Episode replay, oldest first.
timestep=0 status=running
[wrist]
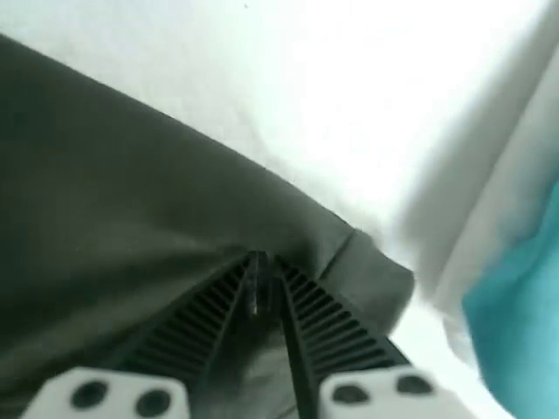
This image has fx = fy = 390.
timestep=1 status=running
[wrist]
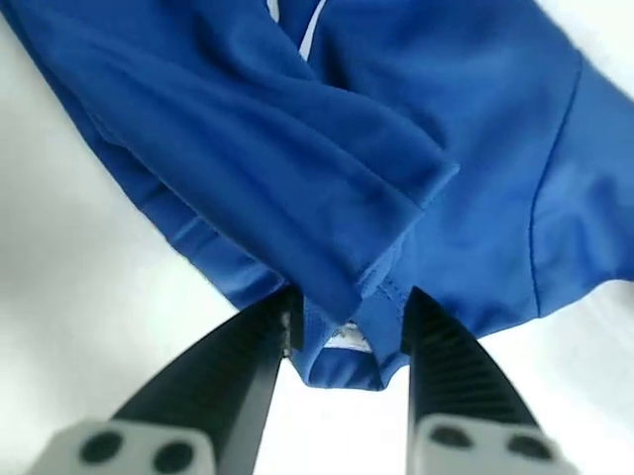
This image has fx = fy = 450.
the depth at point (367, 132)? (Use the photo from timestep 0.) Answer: 135 mm
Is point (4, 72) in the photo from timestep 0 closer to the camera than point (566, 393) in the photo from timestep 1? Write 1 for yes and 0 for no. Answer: 1
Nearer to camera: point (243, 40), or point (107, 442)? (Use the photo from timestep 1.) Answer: Point (107, 442)
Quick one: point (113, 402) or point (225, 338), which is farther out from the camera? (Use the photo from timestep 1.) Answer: Point (113, 402)
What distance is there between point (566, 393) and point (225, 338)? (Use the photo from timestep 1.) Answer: 165 mm
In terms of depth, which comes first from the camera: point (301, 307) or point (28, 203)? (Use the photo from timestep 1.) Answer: Point (301, 307)
